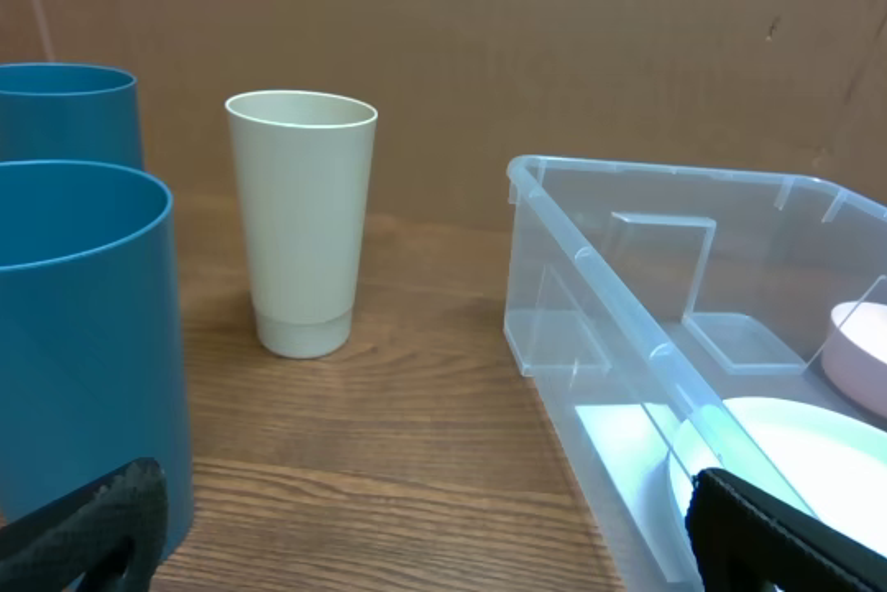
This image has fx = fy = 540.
[request] Which is nearer to the fingers' tips: the container at (687, 268) or the plate at (874, 485)?
[reply] the plate
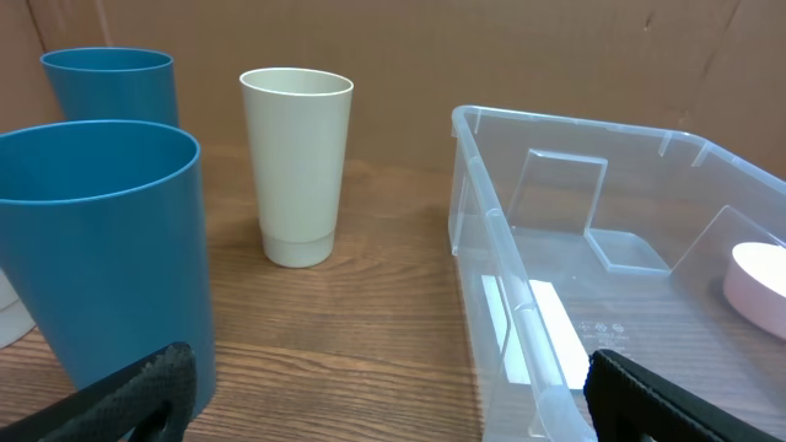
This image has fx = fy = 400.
[request] Which is nearer to the fingers' tips: the container at (607, 209) or the blue cup at (113, 81)?
[reply] the blue cup
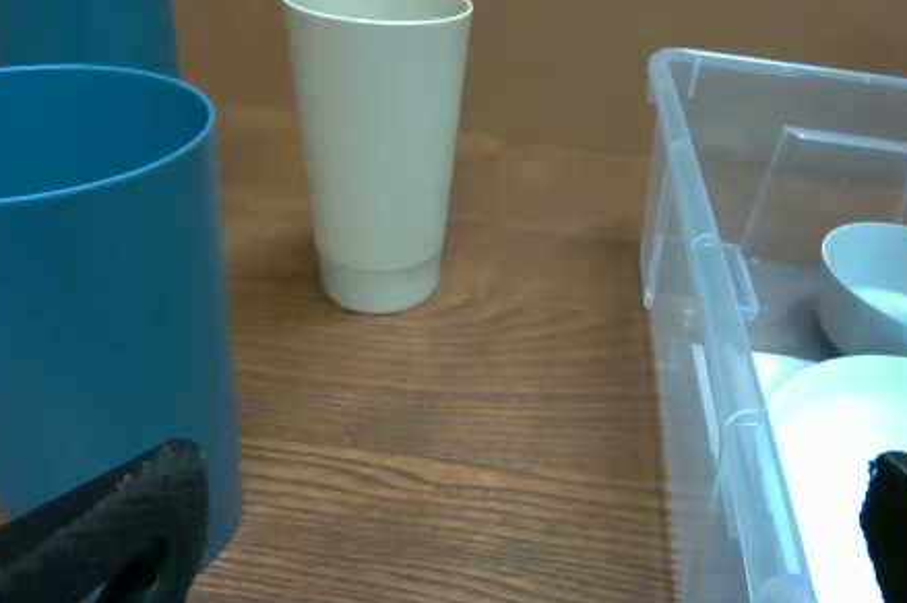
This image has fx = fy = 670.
[request] Which is nearer to the fingers' tips: the container at (802, 149) or the blue cup at (69, 1)?
[reply] the blue cup
